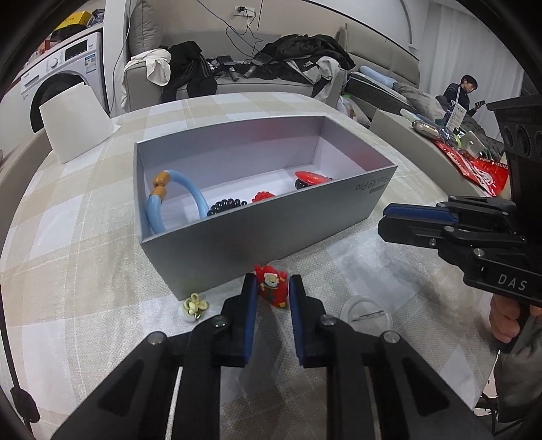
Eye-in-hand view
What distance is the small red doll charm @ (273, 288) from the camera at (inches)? Around 4.6 inches.
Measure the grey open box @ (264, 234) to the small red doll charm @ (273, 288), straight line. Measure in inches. Around 1.2 inches.
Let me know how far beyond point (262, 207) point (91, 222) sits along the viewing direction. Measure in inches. Around 1.9 inches.
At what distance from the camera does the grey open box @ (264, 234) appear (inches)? Around 4.4 inches.
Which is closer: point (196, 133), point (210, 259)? Point (210, 259).
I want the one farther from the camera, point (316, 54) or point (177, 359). Point (316, 54).
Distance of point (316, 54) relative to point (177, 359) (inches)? Around 61.0 inches.
